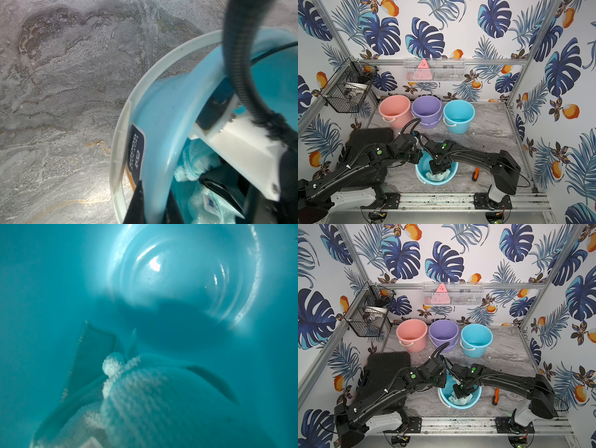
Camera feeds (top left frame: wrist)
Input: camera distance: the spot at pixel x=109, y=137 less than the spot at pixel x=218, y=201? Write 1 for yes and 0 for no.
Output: 0
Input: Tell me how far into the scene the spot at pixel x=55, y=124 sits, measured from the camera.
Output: The camera is 9.3 in from the spot at pixel x=55, y=124.
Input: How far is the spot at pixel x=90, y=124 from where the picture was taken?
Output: Approximately 9.8 in.
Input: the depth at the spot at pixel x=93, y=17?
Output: 10.2 in from the camera.
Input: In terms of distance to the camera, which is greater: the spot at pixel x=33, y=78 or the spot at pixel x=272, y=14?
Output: The more distant is the spot at pixel x=272, y=14.
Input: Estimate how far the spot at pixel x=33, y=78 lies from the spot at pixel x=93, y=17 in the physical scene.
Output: Just about 5.4 in.
